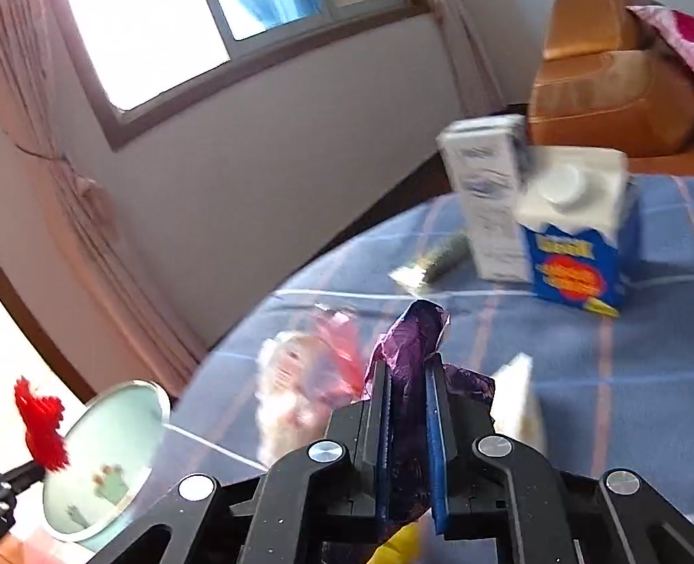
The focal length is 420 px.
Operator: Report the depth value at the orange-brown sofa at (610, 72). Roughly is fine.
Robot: ~79cm
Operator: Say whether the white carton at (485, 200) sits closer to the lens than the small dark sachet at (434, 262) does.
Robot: yes
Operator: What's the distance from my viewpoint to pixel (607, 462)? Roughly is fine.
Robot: ~18cm
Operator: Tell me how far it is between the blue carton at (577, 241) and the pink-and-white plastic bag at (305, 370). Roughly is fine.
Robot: ~20cm
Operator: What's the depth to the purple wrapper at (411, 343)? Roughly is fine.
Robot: ~11cm
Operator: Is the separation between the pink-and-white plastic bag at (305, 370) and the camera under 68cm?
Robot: yes
